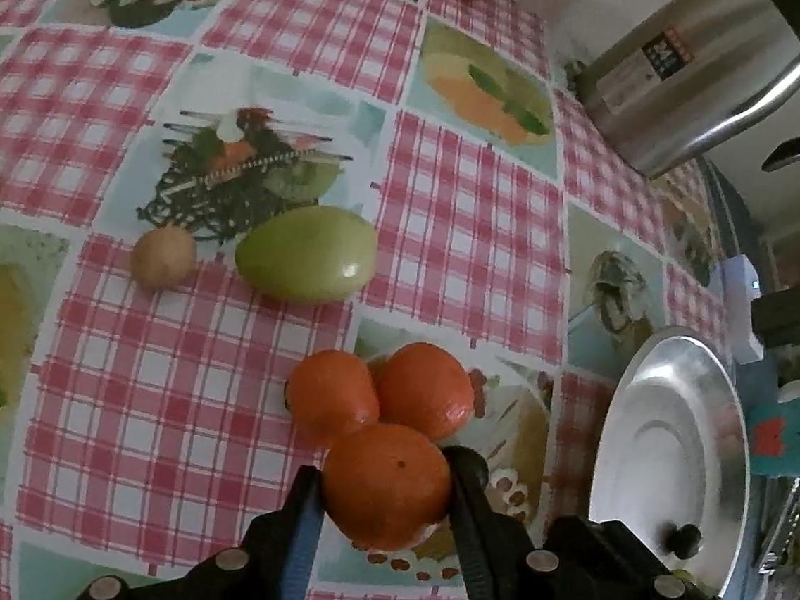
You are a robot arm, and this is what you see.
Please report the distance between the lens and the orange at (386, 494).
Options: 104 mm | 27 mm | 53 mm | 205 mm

104 mm

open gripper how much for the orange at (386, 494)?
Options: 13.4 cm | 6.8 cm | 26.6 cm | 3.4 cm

3.4 cm

